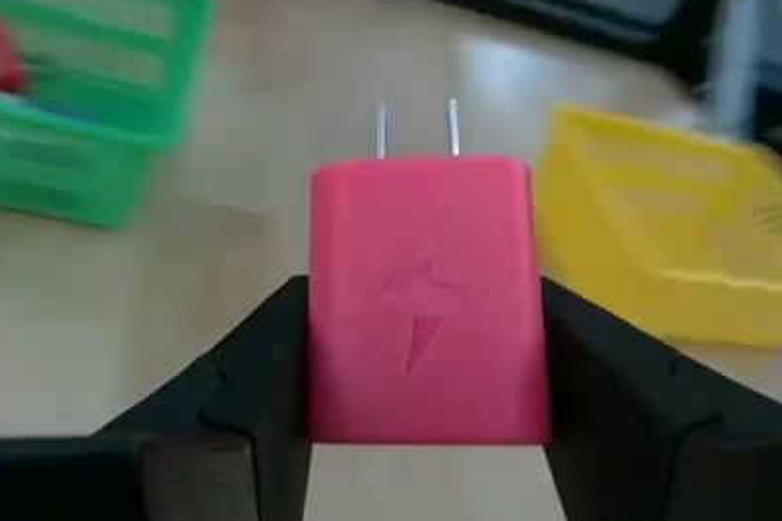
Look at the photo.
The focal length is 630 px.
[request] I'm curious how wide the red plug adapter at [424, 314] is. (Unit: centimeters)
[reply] roughly 3 centimetres
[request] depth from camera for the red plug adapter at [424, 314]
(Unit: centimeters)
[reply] roughly 8 centimetres
